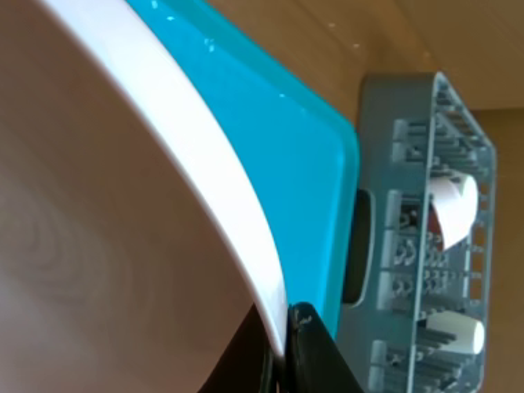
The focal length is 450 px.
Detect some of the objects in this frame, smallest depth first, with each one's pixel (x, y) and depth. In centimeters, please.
white cup: [455, 199]; 65.8 cm
white cup: [469, 334]; 73.6 cm

